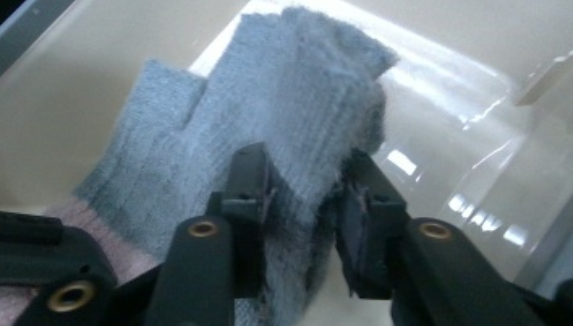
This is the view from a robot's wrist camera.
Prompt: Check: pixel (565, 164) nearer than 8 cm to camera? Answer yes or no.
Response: no

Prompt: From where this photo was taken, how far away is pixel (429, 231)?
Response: The photo places pixel (429, 231) at a depth of 7.1 cm.

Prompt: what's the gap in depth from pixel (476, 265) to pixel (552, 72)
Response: Subtracting the depth of pixel (476, 265) from that of pixel (552, 72) gives 9.6 cm.

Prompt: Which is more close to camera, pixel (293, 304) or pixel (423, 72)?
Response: Of pixel (293, 304) and pixel (423, 72), the shallower in depth is pixel (293, 304).

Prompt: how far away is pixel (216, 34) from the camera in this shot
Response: Measured from the camera, pixel (216, 34) is 22.1 cm away.

